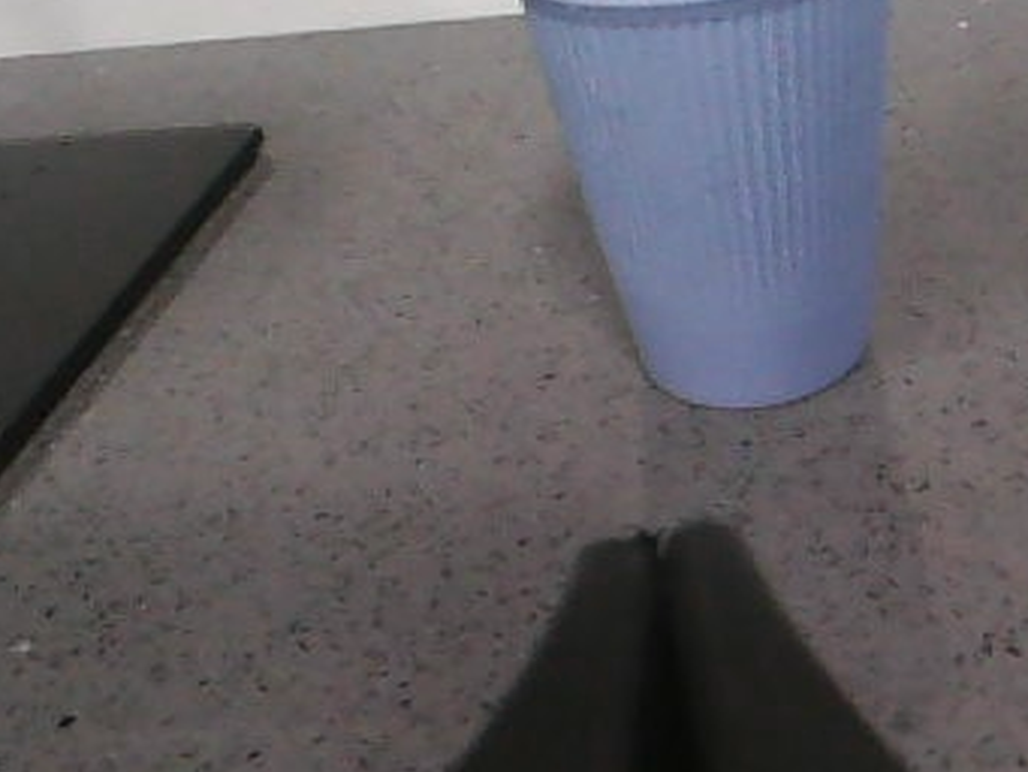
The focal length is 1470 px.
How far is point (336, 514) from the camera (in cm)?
32.3
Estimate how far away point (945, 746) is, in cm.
24.7
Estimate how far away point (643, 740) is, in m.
0.08
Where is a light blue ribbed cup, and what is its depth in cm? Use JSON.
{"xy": [706, 7], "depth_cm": 27.1}
